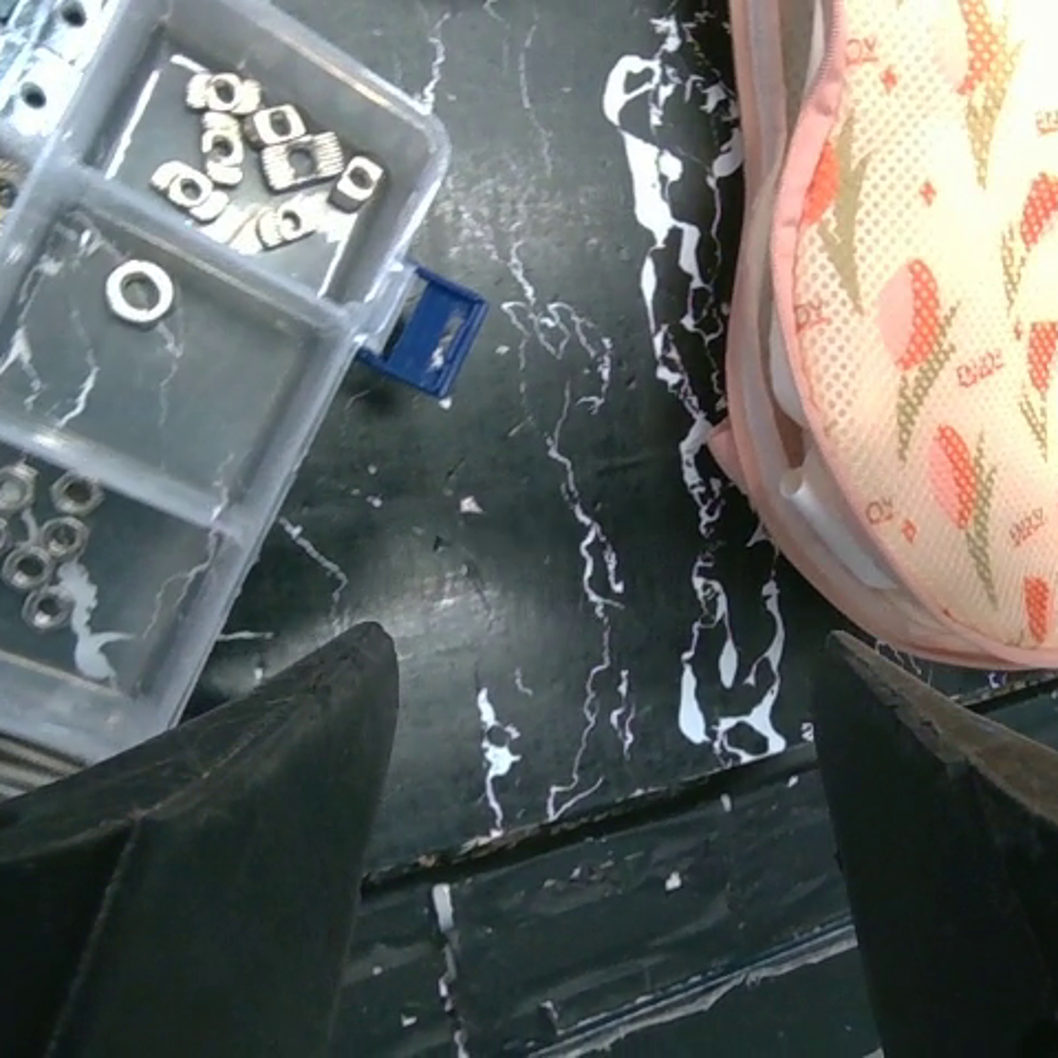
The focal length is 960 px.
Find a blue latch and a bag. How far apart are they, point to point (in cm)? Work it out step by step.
Blue latch: pixel (428, 347), depth ≈ 22.4 cm
Bag: pixel (966, 329), depth ≈ 27.0 cm
Offset across the image ≈ 14.4 cm
Depth offset = 27.0 - 22.4 = 4.6 cm
Distance = √(offset across the image² + depth offset²) = √(14.4² + 4.6²) = 15.1 cm
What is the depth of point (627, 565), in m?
0.283
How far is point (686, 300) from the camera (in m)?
0.280
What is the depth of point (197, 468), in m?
0.229
